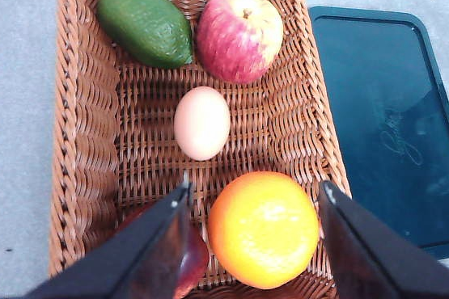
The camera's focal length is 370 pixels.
The span of the orange located at (264, 229) from edge to edge is 2.9 in.
